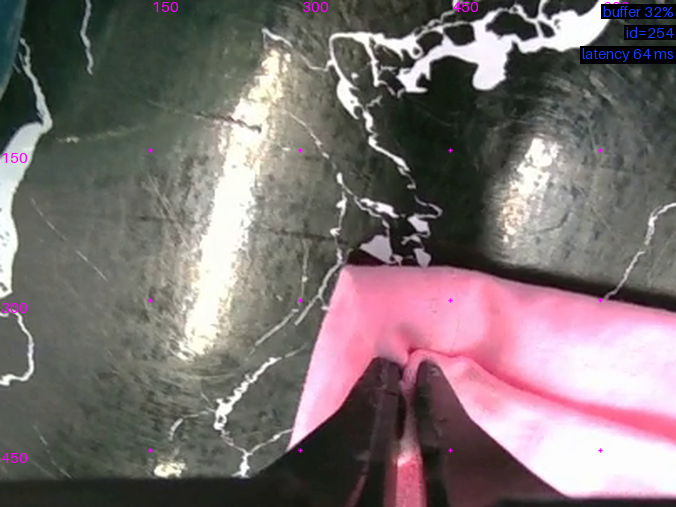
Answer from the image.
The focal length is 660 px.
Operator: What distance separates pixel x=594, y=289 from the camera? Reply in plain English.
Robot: Roughly 14.4 cm.
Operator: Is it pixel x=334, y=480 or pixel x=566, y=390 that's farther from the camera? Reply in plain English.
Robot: I'd go with pixel x=566, y=390.
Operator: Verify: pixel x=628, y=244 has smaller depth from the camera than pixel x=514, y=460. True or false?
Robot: false
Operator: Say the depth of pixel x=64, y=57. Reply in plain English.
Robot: Its depth is about 13.7 cm.
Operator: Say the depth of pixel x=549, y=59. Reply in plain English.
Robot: 12.7 cm from the camera.
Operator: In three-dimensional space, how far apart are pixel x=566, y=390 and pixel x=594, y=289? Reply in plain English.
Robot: Estimated: 2.4 cm.
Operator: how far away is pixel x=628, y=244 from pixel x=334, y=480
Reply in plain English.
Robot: Straight line: 9.3 cm.
